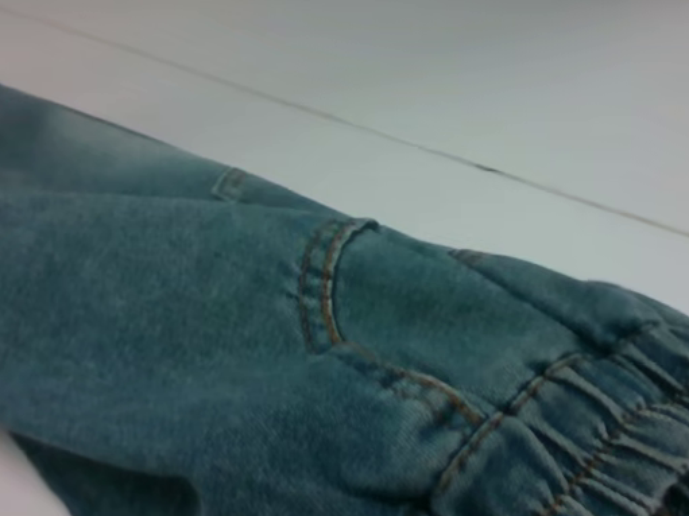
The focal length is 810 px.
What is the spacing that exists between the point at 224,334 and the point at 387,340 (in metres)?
0.056

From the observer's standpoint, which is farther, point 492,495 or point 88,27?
point 88,27

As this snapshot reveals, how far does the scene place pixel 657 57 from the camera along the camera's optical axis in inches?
24.51

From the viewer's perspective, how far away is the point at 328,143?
1.438 feet

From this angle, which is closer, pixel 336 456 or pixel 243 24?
pixel 336 456

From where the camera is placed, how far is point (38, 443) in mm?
272

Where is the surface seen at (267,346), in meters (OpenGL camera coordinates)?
(-0.026, -0.030, -0.274)

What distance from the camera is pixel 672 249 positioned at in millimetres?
356

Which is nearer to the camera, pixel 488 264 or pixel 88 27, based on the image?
pixel 488 264

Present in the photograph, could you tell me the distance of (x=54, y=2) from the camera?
0.654 m

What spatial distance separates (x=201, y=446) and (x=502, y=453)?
87mm

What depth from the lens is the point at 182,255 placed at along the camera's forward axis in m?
0.301

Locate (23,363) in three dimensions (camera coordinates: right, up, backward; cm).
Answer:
(-10.8, -3.6, -28.4)

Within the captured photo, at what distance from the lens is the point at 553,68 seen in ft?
1.905

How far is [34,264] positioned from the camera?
304mm

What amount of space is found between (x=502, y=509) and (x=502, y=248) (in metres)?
0.151

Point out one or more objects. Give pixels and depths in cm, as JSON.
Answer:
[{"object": "back pocket", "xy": [347, 298], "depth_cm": 28.6}]

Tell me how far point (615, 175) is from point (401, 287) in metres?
0.188
